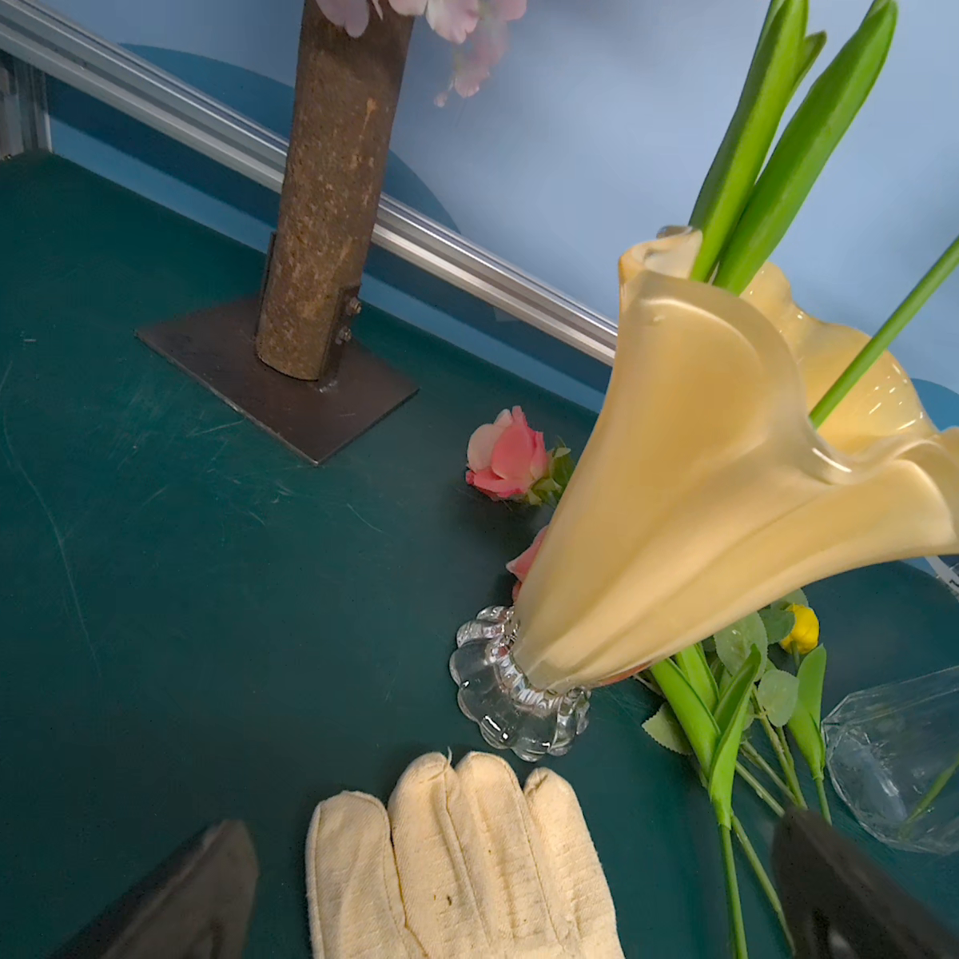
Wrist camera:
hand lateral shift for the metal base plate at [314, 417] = left 13 centimetres
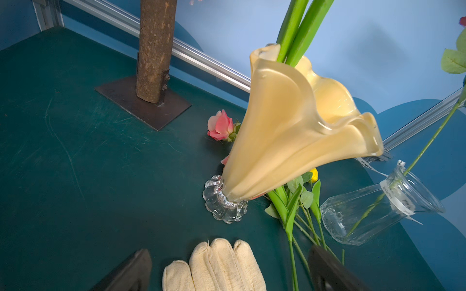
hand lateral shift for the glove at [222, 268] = left 1 centimetre
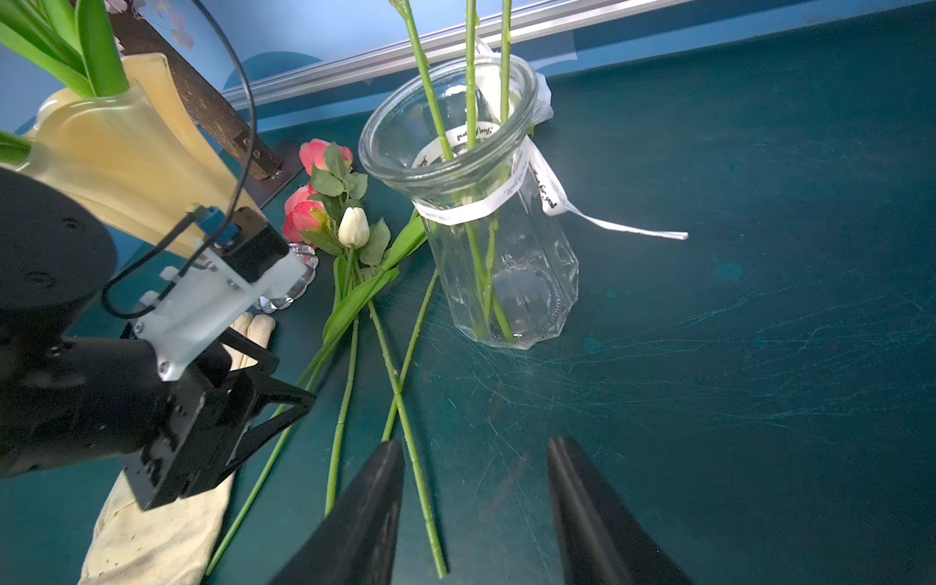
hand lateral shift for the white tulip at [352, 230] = left 14 centimetres
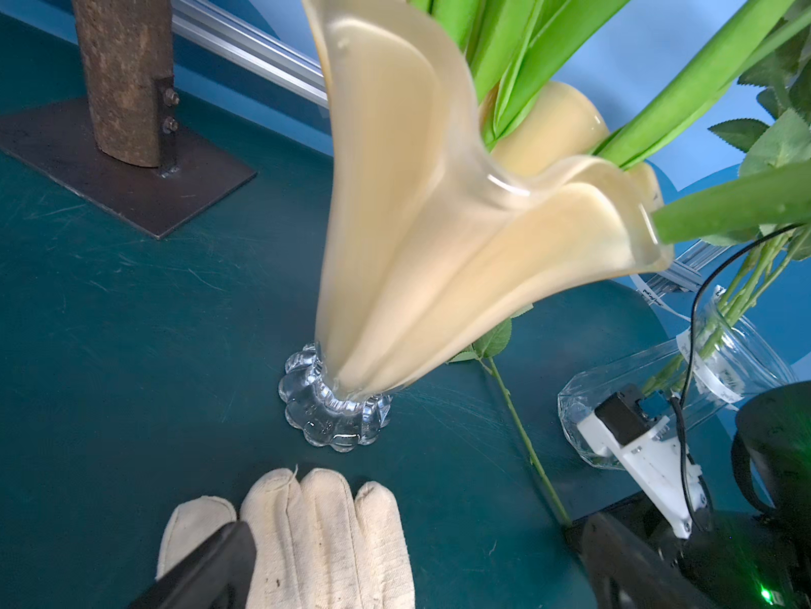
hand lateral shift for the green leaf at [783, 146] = right 24 centimetres
